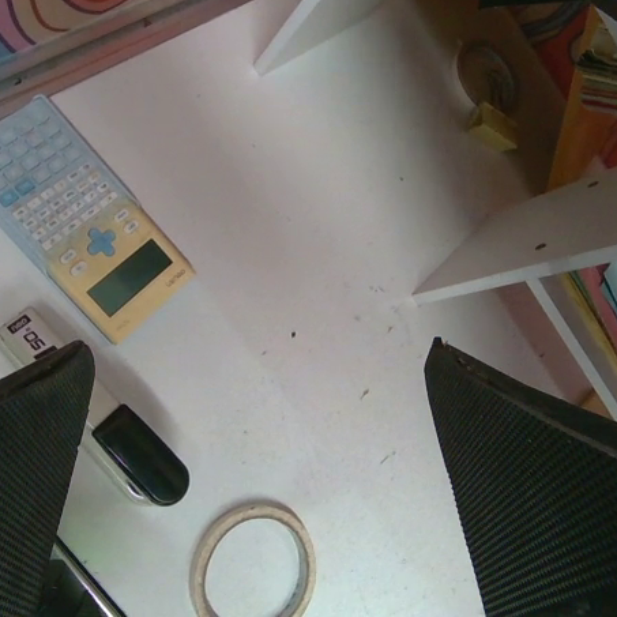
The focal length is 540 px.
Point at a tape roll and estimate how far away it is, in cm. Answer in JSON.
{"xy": [259, 511], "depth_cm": 38.2}
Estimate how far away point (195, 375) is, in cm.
38.7
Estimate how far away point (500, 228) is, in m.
0.493
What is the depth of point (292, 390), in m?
0.418
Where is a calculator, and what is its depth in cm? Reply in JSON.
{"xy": [29, 168], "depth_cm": 34.8}
